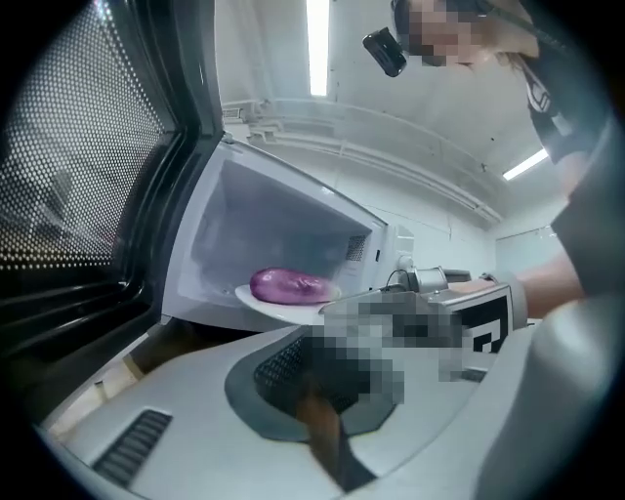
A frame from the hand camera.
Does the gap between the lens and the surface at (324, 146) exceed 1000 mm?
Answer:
yes
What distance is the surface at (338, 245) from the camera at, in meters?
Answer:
0.351
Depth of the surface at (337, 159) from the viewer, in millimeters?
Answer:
2397
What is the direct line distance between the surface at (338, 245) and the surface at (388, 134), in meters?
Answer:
2.765
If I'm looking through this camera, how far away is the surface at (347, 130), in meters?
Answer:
2.006
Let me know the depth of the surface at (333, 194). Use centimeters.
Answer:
22.8
